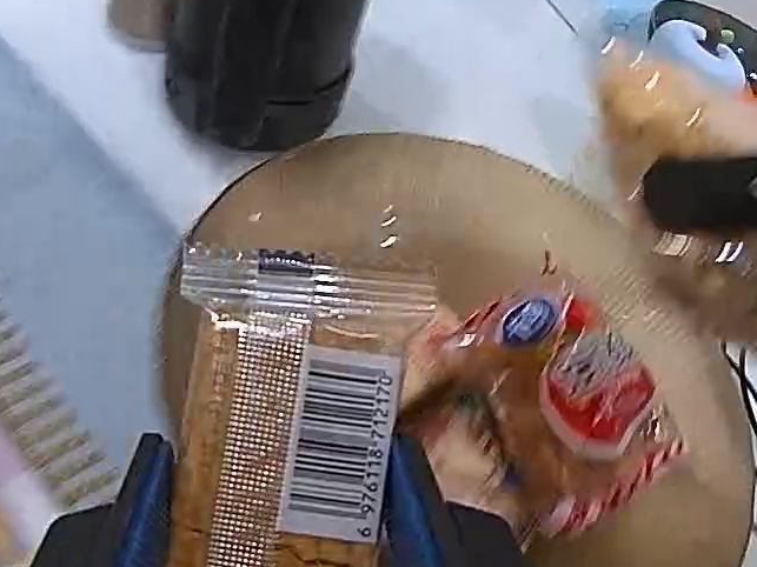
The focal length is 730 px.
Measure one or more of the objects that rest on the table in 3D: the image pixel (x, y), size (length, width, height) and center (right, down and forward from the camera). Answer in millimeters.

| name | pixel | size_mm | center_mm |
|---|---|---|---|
| red wrapped snack | [579, 424] | [100, 76, 78] | [68, 65, 310] |

